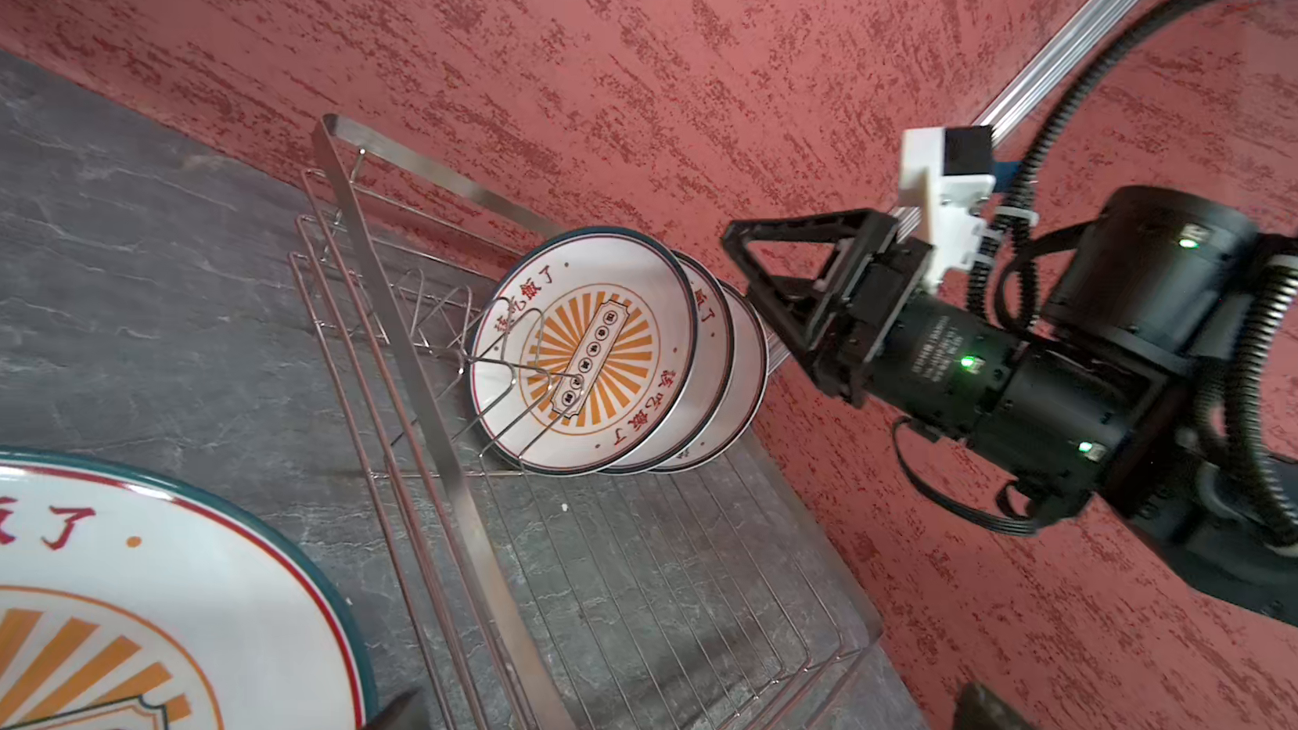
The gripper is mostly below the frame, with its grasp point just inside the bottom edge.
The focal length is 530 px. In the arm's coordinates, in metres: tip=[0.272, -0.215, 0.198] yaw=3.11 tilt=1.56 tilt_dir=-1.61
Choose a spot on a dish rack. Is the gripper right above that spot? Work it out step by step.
Dish rack: at (638, 638)
Spot straight below the gripper: below the image
Error right in the image ~ 0.122 m
Error up in the image ~ 0.207 m
Image right, in the arm's axes = (cos(yaw), sin(yaw)) = (cos(3.11), sin(3.11)) = (-1.000, 0.032)
Image up, in the arm's axes = (-sin(yaw), cos(yaw)) = (-0.032, -1.000)
Move = error right * image right + error up * image up = 0.122 * (-1.000, 0.032) + 0.207 * (-0.032, -1.000) = (-0.129, -0.203) m
New position = tip + move = (0.272, -0.215) + (-0.129, -0.203) = (0.143, -0.418) m
Length of the move = sqrt((-0.129)**2 + (-0.203)**2) = 0.241 m
Lined up (within 0.02 m)? 0.241 >= 0.02, so no
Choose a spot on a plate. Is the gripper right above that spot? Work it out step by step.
Plate: at (585, 335)
Spot straight below the gripper: below the image
Error right in the image ~ -0.025 m
Error up in the image ~ 0.315 m
Image right, in the arm's axes = (cos(yaw), sin(yaw)) = (cos(3.11), sin(3.11)) = (-1.000, 0.032)
Image up, in the arm's axes = (-sin(yaw), cos(yaw)) = (-0.032, -1.000)
Move = error right * image right + error up * image up = -0.025 * (-1.000, 0.032) + 0.315 * (-0.032, -1.000) = (0.015, -0.316) m
New position = tip + move = (0.272, -0.215) + (0.015, -0.316) = (0.287, -0.531) m
Length of the move = sqrt(0.015**2 + (-0.316)**2) = 0.316 m
Lined up (within 0.02 m)? 0.316 >= 0.02, so no
